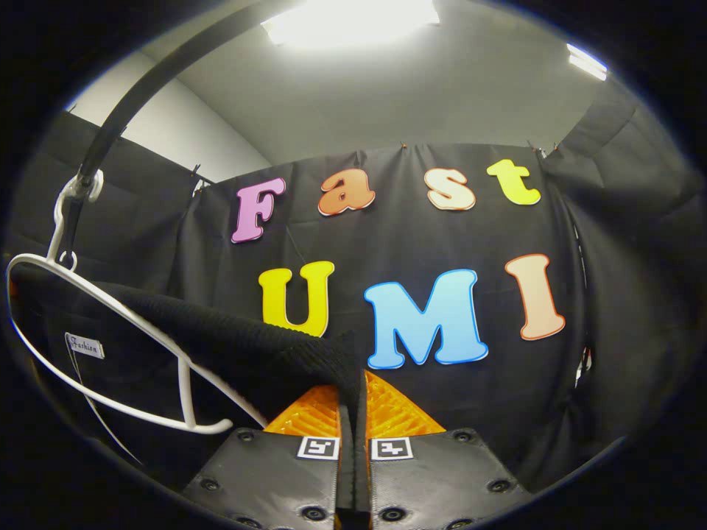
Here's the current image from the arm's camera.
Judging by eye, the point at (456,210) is 74.5 centimetres from the camera.
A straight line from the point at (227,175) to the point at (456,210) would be 222.6 centimetres long.
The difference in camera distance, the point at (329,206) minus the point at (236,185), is -19.3 centimetres.
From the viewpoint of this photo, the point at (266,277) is 82.7 centimetres away.
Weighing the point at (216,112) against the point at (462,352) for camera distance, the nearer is the point at (462,352).
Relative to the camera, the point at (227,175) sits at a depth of 200.9 centimetres.
